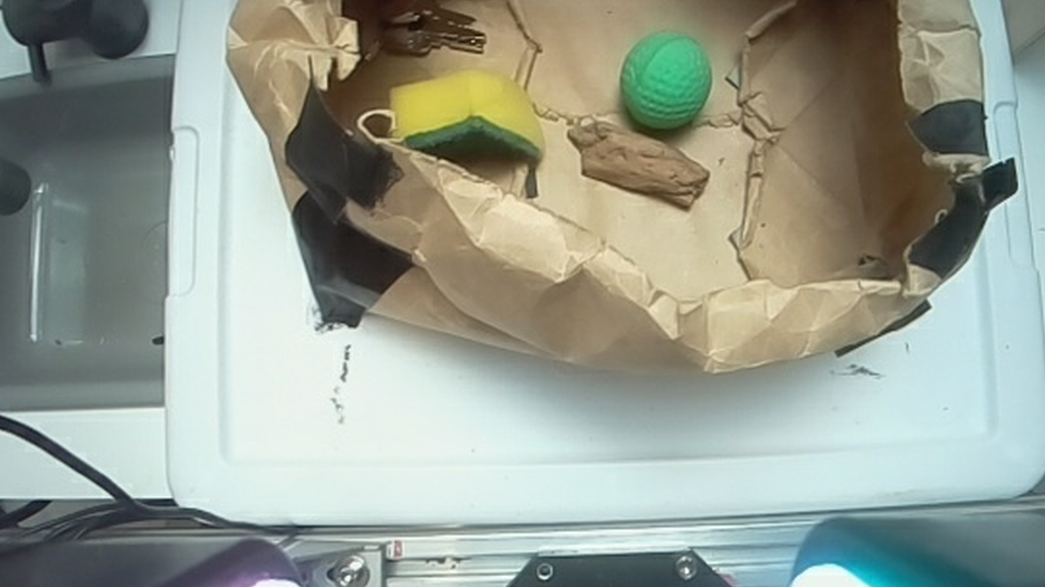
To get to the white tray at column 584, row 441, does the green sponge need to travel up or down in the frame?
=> down
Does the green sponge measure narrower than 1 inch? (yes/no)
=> no
